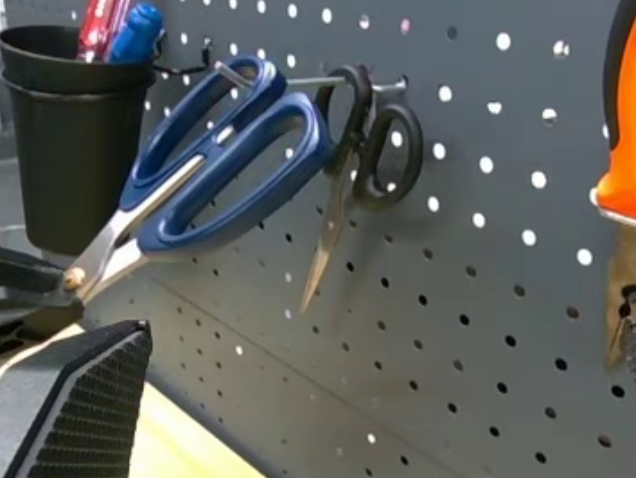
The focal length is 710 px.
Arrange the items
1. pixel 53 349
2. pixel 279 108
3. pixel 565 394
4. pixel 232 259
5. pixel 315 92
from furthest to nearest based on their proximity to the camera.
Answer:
pixel 232 259 → pixel 315 92 → pixel 565 394 → pixel 279 108 → pixel 53 349

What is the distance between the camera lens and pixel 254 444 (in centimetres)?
47.7

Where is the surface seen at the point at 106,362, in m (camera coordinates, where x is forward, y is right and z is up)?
(0.087, -0.026, -0.015)

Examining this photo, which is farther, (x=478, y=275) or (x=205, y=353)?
(x=205, y=353)

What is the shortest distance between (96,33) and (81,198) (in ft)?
0.299

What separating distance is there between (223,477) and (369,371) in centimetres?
16.5

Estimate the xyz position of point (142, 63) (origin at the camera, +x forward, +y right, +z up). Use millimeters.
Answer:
(376, -92, 92)

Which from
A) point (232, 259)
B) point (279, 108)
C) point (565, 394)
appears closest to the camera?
point (279, 108)

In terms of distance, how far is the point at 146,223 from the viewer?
0.246 metres

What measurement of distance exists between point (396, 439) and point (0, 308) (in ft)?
0.696

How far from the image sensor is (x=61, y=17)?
525 mm

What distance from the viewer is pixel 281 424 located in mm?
446

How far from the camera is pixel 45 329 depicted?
243 millimetres

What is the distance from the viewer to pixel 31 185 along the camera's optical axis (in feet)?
1.294

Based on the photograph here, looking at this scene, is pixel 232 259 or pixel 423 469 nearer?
pixel 423 469

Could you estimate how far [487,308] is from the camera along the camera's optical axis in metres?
0.296

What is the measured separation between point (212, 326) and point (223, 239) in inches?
10.22

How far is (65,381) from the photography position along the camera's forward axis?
7.7 centimetres

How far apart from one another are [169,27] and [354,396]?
238 mm

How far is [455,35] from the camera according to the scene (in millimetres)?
278

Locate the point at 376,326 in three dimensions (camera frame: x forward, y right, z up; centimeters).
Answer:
(35.2, 2.9, -4.4)

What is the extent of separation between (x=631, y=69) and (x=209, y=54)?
0.255m

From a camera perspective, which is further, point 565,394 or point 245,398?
point 245,398
